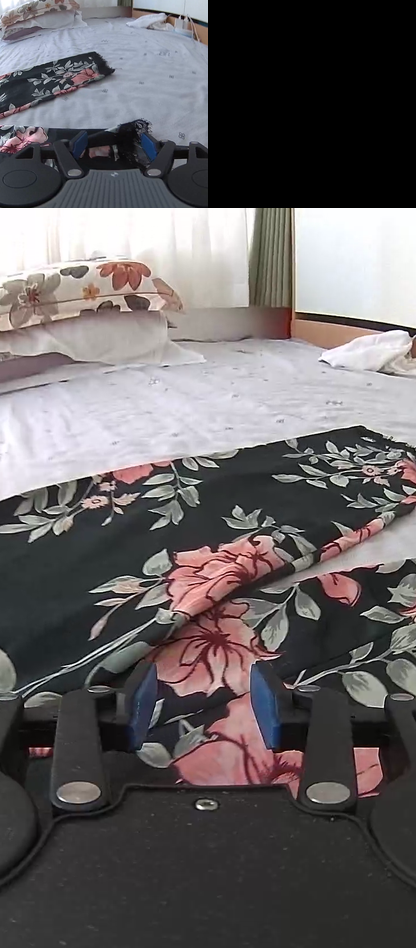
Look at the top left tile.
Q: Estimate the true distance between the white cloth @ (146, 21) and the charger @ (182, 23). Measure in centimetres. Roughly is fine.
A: It comes to 26 centimetres.
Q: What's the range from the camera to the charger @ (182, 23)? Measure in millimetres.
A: It's about 622 millimetres away.
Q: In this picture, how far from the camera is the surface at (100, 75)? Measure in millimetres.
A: Roughly 313 millimetres.
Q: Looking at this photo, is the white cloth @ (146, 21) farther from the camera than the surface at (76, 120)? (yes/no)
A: yes
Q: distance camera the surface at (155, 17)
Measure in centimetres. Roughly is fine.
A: Estimated at 79 centimetres.
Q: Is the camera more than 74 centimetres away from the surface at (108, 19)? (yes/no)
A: yes
